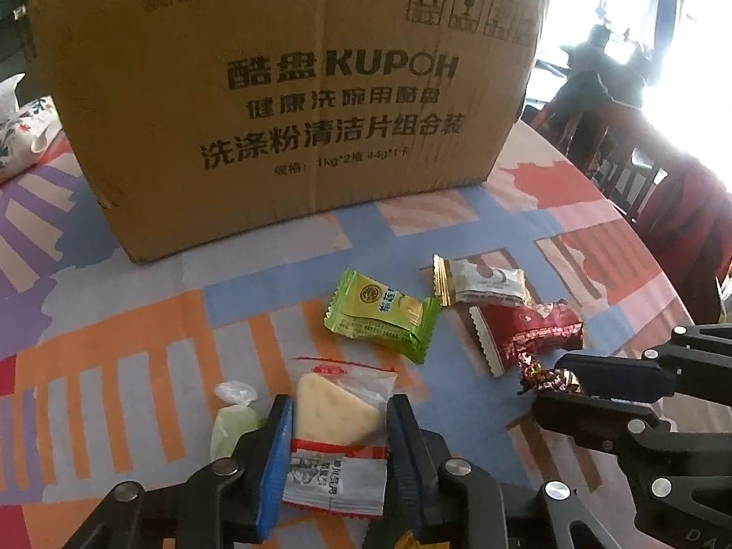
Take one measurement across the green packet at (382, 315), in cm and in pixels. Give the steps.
Actual span ~ 4.4 cm
Edges: (332, 298), (432, 332)
Span in pixels = sqrt((432 - 332)**2 + (332 - 298)**2) = 106 px
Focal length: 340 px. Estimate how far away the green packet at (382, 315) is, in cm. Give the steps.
Distance from the camera = focal length * actual span / span in pixels = 340 * 4.4 / 106 = 14.1 cm
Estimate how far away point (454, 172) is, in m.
0.185
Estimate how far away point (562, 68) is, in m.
1.909
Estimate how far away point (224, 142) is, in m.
0.118
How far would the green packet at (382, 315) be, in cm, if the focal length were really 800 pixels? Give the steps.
Distance from the camera = focal length * actual span / span in pixels = 800 * 4.4 / 106 = 33.2 cm
